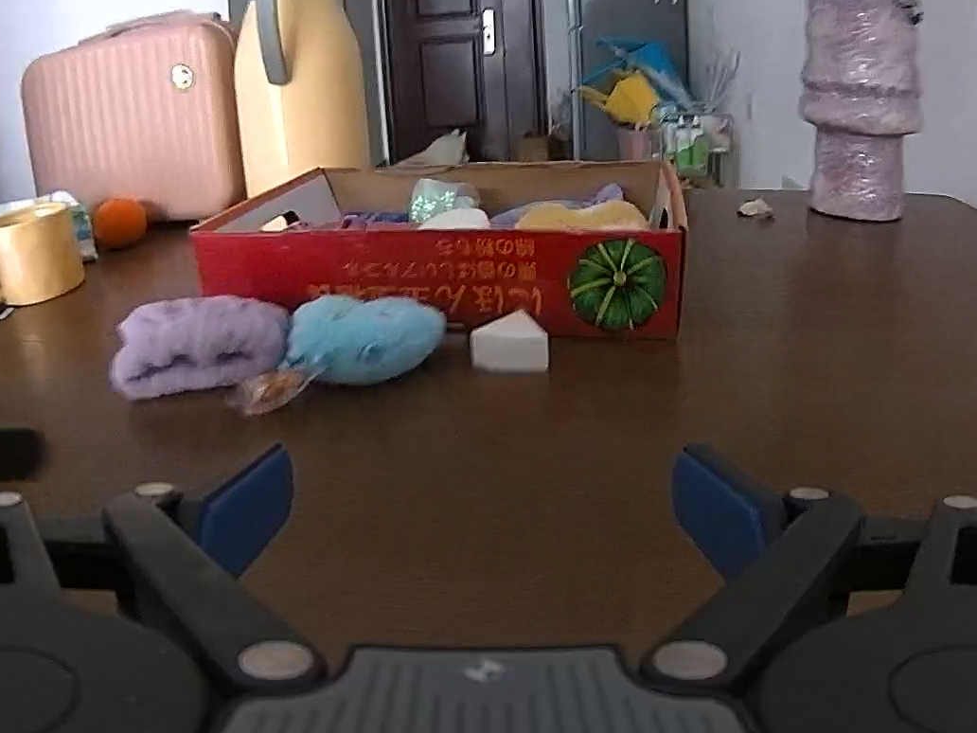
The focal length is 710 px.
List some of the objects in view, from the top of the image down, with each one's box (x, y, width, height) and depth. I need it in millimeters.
- pink suitcase: [22, 11, 222, 209]; 730 mm
- red cardboard box: [191, 161, 496, 178]; 446 mm
- blue plush pouch: [284, 295, 162, 90]; 372 mm
- purple fuzzy cloth: [110, 296, 180, 104]; 372 mm
- white block: [470, 311, 79, 62]; 395 mm

